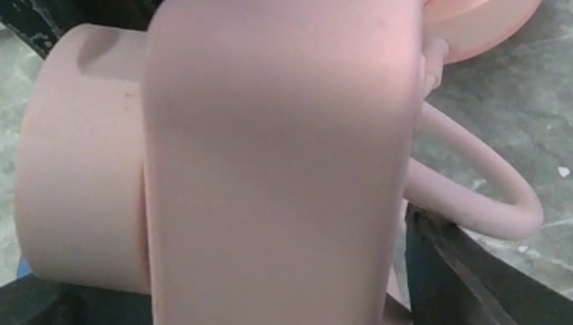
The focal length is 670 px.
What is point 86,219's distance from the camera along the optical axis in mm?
80

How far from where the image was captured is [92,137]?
0.08 m

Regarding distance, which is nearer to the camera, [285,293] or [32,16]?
[285,293]

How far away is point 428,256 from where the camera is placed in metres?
0.12

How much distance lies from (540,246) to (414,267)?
0.14 metres

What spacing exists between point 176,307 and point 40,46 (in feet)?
0.16

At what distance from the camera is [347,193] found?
2.63 inches

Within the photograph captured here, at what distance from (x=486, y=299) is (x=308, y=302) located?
0.03m

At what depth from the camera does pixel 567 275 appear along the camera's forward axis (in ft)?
0.80

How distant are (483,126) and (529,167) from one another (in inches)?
1.01

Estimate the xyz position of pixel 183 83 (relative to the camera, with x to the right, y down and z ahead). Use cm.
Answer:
(-1.0, -0.8, 6.4)

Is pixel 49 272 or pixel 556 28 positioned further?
pixel 556 28

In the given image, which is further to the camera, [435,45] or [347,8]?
[435,45]

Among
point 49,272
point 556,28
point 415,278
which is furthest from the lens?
point 556,28

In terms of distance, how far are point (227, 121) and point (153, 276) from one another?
0.076ft

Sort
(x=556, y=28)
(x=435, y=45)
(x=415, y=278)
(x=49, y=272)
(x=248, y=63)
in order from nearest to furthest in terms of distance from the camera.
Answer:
(x=248, y=63)
(x=49, y=272)
(x=415, y=278)
(x=435, y=45)
(x=556, y=28)

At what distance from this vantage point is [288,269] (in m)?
0.07

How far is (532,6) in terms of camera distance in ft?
0.89

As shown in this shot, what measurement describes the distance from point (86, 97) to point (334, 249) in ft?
0.12

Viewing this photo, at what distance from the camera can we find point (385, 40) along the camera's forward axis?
0.07 metres

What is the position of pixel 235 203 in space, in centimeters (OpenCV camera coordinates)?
(-0.5, 0.4, 6.9)

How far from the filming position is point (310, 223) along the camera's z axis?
69mm

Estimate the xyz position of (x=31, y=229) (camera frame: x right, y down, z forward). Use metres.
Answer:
(-0.031, 0.008, 0.082)
